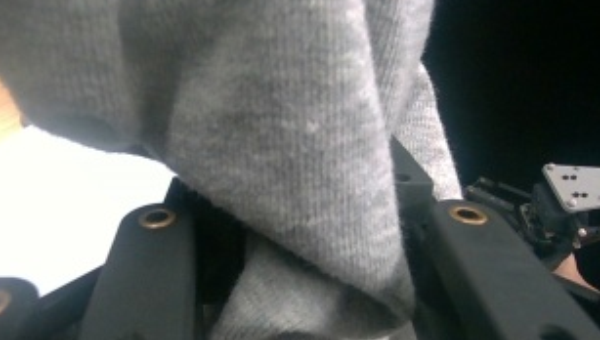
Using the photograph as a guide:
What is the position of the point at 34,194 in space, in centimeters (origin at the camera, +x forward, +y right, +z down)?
(40.2, -26.5, 2.4)

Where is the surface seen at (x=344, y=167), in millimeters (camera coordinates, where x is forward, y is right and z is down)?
(68, 7, 0)

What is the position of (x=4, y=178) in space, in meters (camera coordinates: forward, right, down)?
(0.400, -0.294, 0.009)

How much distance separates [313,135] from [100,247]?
391mm

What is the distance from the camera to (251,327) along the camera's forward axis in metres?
0.077

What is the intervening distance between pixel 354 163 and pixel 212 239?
0.109 ft

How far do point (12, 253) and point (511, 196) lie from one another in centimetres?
48.2

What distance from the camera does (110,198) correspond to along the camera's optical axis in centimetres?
42.9

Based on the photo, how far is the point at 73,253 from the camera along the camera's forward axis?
1.256 feet

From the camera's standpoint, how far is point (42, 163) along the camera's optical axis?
42.4cm

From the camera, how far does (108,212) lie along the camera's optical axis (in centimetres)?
42.0

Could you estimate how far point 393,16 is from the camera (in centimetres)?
7.6

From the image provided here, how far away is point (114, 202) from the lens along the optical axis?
429 millimetres

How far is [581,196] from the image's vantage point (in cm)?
39.5

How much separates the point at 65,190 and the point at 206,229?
1.316 ft

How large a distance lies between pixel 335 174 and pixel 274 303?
0.090 ft

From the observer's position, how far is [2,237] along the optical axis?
1.206 ft
